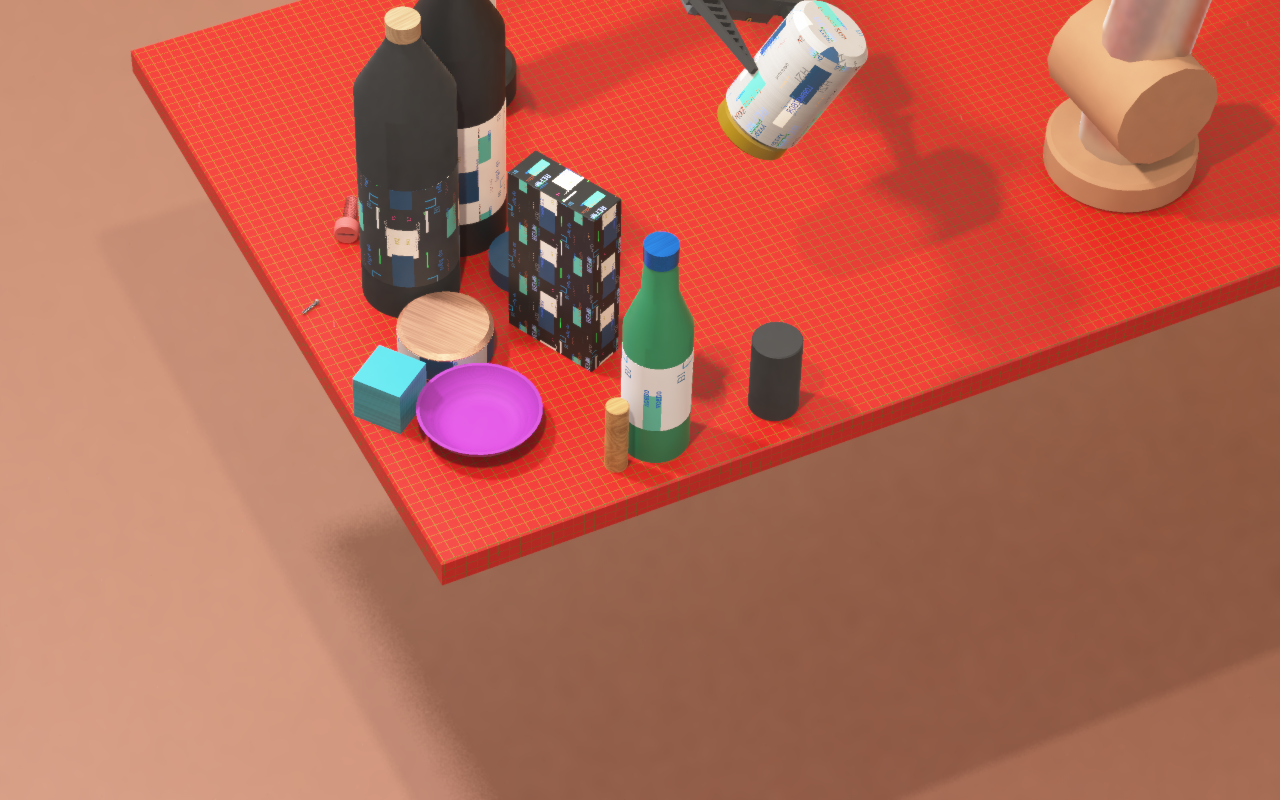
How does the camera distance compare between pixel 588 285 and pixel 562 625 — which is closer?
pixel 588 285

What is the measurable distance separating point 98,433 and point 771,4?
1.454 m

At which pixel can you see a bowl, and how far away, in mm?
(479, 409), 3164 mm

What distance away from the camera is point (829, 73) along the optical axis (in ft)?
9.650

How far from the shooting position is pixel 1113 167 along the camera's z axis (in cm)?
334.8

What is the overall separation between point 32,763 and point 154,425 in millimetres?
503

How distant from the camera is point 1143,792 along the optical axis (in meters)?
3.916

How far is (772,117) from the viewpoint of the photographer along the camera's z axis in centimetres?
297.4

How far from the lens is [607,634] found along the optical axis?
159.48 inches

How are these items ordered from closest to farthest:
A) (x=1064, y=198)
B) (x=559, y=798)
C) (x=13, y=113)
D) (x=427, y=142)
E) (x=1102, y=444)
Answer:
(x=427, y=142) < (x=1064, y=198) < (x=559, y=798) < (x=1102, y=444) < (x=13, y=113)

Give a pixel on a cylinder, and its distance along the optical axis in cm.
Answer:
(616, 434), 308.7 cm

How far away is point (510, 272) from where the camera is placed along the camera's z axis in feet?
10.481

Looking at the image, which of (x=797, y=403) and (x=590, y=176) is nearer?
(x=797, y=403)

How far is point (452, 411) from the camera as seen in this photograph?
10.373ft

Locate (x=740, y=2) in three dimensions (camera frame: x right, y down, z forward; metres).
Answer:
(0.083, -0.328, 3.023)

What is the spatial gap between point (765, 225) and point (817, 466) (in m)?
0.930

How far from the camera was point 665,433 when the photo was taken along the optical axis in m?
3.106

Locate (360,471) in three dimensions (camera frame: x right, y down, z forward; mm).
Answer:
(-321, 82, 4211)

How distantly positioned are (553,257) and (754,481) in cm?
111.5
